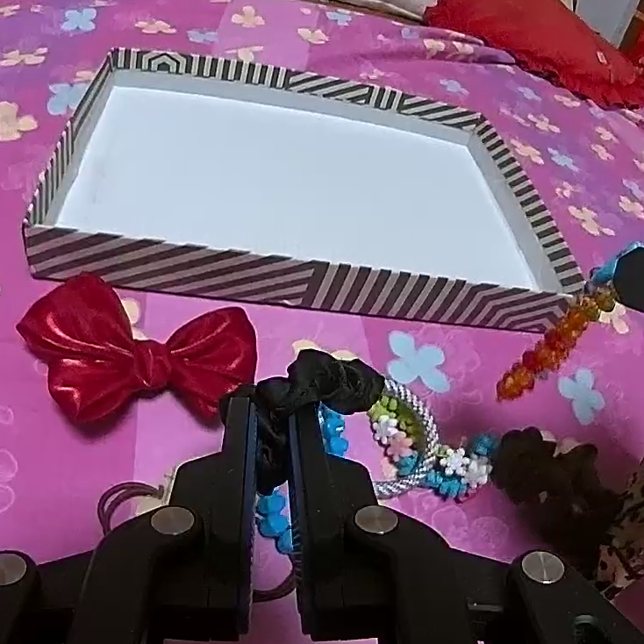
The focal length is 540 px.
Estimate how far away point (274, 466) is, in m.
0.12
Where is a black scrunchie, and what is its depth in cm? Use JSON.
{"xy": [349, 386], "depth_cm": 15.2}
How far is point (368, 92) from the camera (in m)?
0.43
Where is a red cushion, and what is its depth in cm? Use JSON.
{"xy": [504, 5], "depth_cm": 78.7}
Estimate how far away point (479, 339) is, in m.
0.30
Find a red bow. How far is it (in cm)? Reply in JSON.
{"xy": [76, 326], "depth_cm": 22.7}
